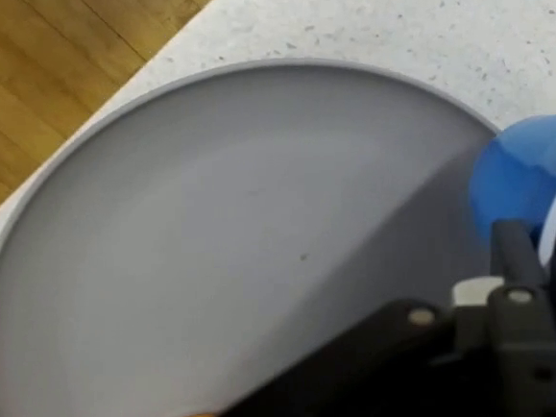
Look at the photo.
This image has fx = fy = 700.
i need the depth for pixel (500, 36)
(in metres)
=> 0.29
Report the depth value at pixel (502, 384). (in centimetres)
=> 9
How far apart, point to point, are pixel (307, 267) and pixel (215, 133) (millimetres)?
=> 73
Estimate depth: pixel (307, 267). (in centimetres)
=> 32
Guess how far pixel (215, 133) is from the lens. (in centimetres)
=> 29
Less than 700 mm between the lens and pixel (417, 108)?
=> Yes
